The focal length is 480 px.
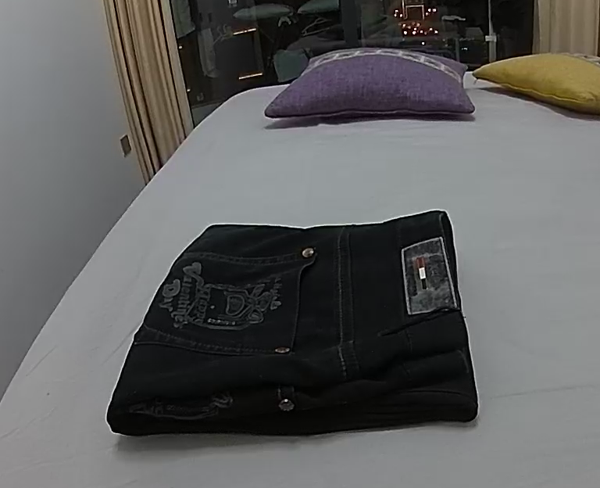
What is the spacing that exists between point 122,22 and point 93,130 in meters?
0.65

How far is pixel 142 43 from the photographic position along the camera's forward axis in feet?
7.92

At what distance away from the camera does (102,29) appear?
2303 mm

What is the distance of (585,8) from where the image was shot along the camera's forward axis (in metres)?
2.49

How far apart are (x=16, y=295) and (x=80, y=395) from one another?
4.753ft

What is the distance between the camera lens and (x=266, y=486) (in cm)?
30.1

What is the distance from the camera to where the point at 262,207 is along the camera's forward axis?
0.72 meters

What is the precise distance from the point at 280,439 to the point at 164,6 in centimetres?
267.1

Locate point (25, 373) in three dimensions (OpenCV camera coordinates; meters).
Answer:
(-0.333, 0.126, 0.490)

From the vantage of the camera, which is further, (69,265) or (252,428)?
(69,265)

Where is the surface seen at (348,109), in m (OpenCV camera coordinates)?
(0.098, -0.308, 1.066)

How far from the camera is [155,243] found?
27.37 inches

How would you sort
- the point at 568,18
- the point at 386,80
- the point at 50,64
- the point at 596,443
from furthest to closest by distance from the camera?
the point at 568,18
the point at 50,64
the point at 386,80
the point at 596,443

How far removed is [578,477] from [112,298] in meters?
0.55

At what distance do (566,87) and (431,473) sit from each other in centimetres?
105.6

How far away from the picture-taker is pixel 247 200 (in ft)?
2.48

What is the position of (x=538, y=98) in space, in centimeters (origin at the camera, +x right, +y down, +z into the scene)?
(58.0, -40.8, 109.7)

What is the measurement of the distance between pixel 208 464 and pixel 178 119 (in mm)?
2664

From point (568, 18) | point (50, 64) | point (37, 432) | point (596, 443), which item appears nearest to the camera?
point (596, 443)

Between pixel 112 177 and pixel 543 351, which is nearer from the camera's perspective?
pixel 543 351

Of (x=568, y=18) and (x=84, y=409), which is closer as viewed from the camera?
(x=84, y=409)

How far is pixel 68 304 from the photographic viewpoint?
59.9cm

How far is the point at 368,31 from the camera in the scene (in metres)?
3.05
